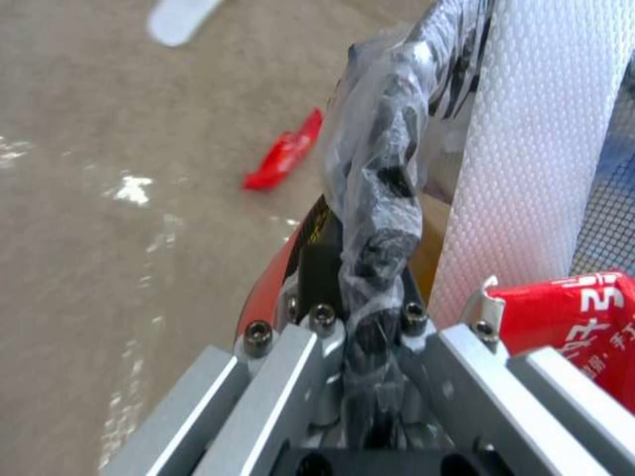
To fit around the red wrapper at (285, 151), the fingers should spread 5.9 centimeters.
